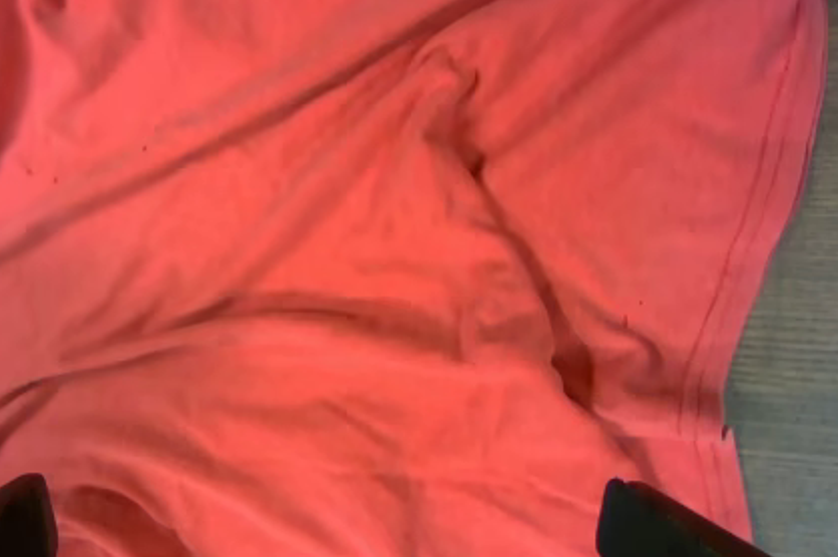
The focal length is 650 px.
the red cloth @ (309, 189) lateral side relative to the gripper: left
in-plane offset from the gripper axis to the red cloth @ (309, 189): left by 0.017 meters, down by 0.025 meters
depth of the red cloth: 0.319 meters
